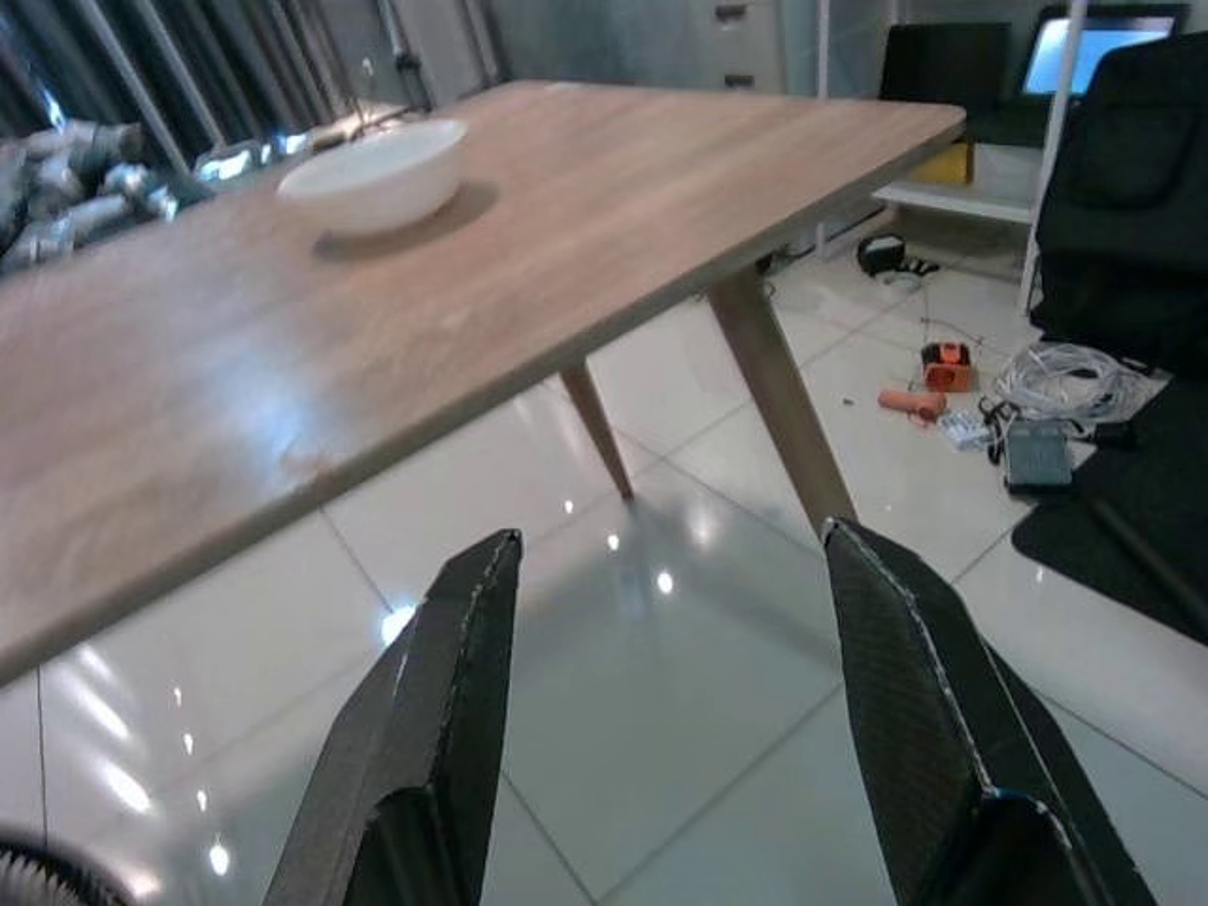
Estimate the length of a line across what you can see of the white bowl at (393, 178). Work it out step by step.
Actual span ≈ 12.6 cm
Edge pixels: (297, 211), (458, 157)
Apparent span = √((458 - 297)² + (211 - 157)²) = 170 px
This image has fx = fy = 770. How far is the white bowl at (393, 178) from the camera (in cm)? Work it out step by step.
Distance from the camera = focal length × actual span / apparent span = 770 × 12.6 / 170 = 57.1 cm
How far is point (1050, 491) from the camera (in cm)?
114.2
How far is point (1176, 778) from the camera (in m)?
0.794
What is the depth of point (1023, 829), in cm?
6.3
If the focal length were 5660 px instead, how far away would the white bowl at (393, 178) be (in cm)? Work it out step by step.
Distance from the camera = focal length × actual span / apparent span = 5660 × 12.6 / 170 = 419.5 cm
